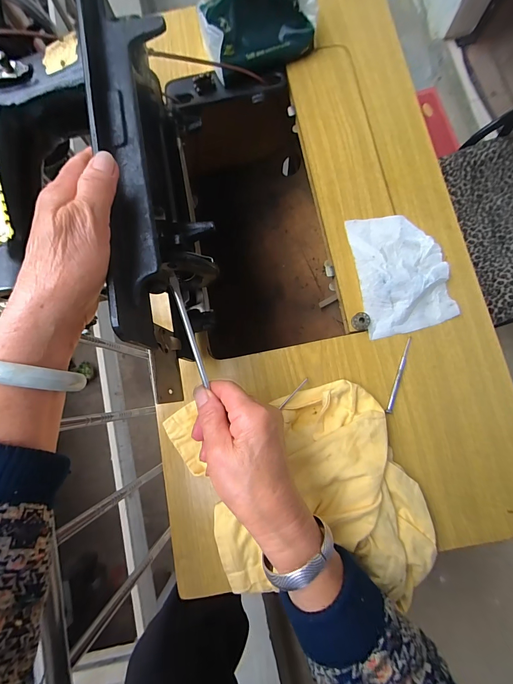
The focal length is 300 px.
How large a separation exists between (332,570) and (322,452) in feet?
0.356

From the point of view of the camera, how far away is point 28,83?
31.6 centimetres

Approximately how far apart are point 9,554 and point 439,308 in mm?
456

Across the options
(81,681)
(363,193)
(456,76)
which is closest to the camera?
(363,193)

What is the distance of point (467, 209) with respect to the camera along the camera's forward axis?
0.734 m

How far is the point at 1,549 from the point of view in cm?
18.0

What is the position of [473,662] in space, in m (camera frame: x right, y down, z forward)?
(0.654, 0.967, 0.920)

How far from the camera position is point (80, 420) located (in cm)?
51.0

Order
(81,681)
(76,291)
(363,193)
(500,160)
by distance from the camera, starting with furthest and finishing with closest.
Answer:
(81,681) → (500,160) → (363,193) → (76,291)

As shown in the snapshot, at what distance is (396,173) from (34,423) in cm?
49.2

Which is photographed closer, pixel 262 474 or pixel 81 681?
pixel 262 474

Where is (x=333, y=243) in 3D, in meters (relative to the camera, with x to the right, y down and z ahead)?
(0.103, -0.131, 0.406)

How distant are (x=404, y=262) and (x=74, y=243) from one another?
364 millimetres

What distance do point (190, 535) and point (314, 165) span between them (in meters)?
0.497

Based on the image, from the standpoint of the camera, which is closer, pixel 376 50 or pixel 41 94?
pixel 41 94

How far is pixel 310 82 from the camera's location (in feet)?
1.454

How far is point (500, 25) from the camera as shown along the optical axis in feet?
3.585

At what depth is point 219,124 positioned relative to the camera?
541 millimetres

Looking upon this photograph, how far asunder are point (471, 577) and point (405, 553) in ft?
3.205

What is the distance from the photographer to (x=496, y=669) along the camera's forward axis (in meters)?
0.919

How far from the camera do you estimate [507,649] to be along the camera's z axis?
0.930m

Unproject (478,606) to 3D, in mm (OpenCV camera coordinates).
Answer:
(692, 824, 949)

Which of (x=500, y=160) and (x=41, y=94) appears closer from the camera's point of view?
(x=41, y=94)
